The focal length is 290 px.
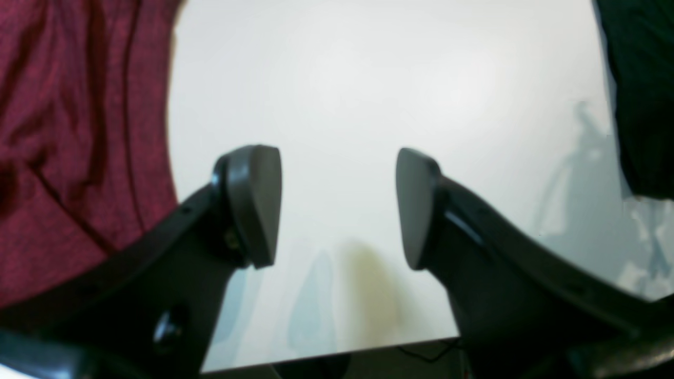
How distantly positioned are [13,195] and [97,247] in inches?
1.69

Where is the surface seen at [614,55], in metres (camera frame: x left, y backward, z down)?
(-0.248, -0.255, -0.121)

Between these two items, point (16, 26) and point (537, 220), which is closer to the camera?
point (16, 26)

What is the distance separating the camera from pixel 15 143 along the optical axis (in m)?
0.13

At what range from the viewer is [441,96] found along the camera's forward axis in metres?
0.20

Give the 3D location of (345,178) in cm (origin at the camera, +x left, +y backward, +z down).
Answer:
(-0.4, -17.3, -0.7)

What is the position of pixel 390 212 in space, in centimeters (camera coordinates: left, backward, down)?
(-3.3, -17.9, 1.4)

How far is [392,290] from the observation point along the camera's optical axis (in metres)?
0.17

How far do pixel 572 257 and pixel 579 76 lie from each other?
0.15 metres

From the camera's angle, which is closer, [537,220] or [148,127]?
[148,127]

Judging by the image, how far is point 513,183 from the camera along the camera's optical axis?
208 millimetres

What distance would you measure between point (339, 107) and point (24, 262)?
0.17 meters

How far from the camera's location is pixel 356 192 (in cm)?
17.4

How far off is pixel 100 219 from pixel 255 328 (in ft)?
0.31

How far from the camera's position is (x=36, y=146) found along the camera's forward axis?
136 mm

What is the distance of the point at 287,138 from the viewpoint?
167mm

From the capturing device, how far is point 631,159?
9.58 inches

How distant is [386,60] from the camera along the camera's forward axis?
0.625ft

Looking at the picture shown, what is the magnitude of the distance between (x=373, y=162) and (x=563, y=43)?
207 millimetres

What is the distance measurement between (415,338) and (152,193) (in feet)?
0.55
